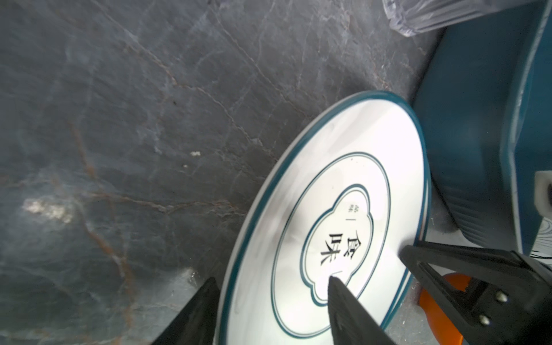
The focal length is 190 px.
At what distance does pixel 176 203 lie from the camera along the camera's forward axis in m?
0.098

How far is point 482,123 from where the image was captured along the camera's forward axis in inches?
5.40

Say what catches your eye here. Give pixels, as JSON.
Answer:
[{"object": "orange bowl", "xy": [442, 313]}]

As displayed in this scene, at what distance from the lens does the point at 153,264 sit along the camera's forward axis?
0.319 feet

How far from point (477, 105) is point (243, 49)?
16.7 cm

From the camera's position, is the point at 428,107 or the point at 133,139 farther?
the point at 428,107

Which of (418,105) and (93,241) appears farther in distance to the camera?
(418,105)

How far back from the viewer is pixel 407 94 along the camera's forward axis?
0.185 metres

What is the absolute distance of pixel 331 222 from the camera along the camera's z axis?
13.2 centimetres

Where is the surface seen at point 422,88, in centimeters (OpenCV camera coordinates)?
(13.8, -7.6, 17.8)

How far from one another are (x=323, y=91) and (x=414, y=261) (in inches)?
6.64

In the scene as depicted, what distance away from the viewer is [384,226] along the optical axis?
0.168 m

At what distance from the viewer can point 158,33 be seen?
0.083 m

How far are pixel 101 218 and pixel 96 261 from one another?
0.75 inches

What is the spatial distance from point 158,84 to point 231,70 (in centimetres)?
3.6

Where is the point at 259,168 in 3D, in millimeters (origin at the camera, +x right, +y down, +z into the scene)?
(-9, -4, 119)

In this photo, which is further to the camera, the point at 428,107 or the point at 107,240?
the point at 428,107

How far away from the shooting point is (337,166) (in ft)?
0.394
